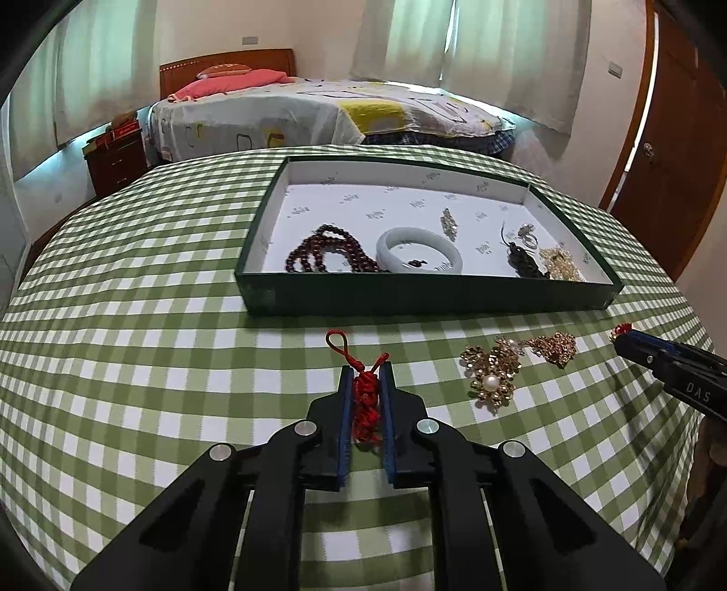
Prompt: what's the real distance point (349, 150) to point (338, 87)
Answer in inches.
Response: 34.5 inches.

Prompt: the depth at point (302, 282), in inches?
Response: 5.9 inches.

Prompt: How far are point (199, 163) and point (211, 368) from each other, in inches?
Response: 15.9 inches.

Prompt: I'm wondering how far point (302, 282) is from point (367, 112). Answer in inches.
Response: 22.8 inches.

